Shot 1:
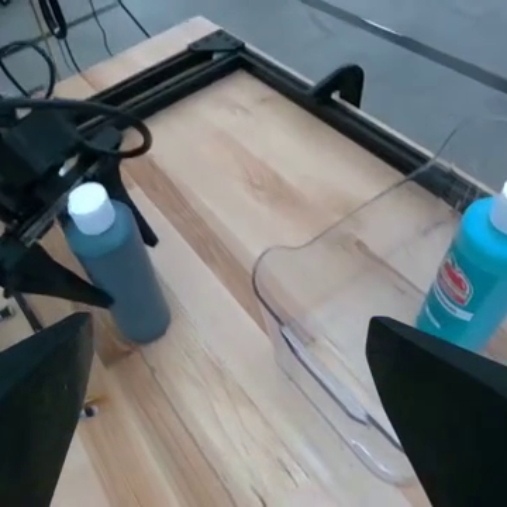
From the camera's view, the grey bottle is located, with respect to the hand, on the left.
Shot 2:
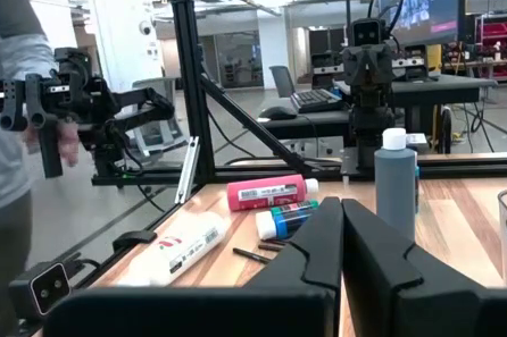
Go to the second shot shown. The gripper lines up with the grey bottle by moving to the right.
